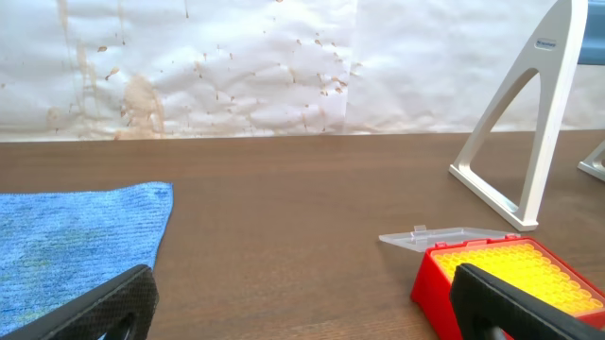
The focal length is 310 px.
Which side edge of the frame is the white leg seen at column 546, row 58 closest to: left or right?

right

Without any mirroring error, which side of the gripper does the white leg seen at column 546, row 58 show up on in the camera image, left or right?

right

